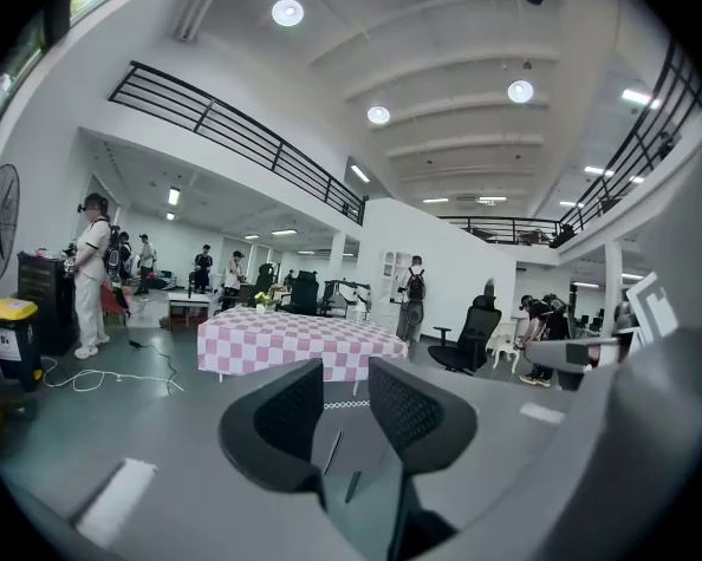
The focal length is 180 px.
In this picture, how far from the camera is the table at 292,337, in centimetres?
About 90 cm.
Is the spot at 401,278 further away from the camera than the spot at 450,161?
no
Camera-to-spot at 196,180 range, in centimetres?
That's 237 cm.
